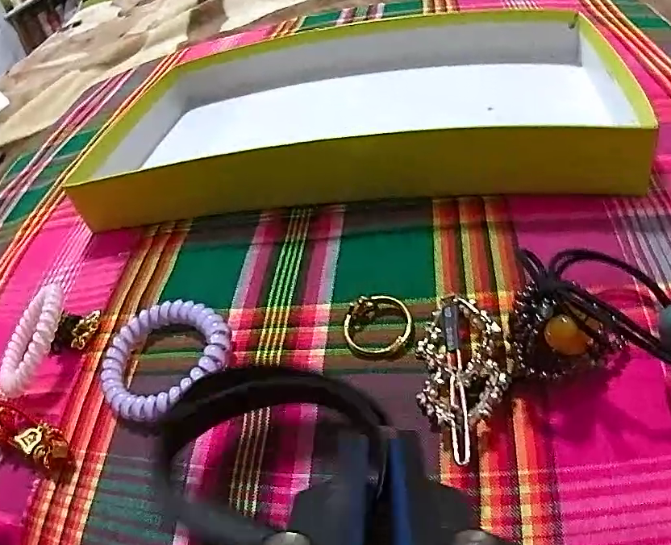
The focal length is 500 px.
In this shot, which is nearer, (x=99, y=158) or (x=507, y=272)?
(x=507, y=272)

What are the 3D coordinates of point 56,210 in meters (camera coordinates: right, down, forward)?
(-0.188, -0.045, 0.295)

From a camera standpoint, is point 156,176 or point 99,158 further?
point 99,158

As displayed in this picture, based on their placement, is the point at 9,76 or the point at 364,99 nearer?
the point at 364,99

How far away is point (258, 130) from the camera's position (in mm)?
285

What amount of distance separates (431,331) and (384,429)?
0.043 metres

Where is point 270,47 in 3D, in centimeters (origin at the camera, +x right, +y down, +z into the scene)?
(-4.6, -15.6, 31.7)

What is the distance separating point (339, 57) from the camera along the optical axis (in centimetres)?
31.0

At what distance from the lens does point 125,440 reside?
15.5cm

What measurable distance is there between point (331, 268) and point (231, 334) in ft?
0.147

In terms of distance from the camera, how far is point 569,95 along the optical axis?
240 mm

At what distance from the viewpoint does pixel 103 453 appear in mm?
154

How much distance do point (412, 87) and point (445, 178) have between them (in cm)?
11.2

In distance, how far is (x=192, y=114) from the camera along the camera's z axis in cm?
33.7

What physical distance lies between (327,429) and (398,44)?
0.826 ft

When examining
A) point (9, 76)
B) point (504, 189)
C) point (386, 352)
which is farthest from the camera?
point (9, 76)

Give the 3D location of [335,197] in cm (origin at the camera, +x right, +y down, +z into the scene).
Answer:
(0.0, -3.2, 21.1)

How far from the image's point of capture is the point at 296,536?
0.078m

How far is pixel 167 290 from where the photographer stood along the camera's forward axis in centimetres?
20.5

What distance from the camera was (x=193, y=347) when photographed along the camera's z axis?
0.584 ft

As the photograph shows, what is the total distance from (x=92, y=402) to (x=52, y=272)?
0.110 m

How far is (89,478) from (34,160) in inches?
13.97

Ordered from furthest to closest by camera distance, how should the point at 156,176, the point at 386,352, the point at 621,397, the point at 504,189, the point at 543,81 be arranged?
the point at 543,81 > the point at 156,176 > the point at 504,189 > the point at 386,352 > the point at 621,397
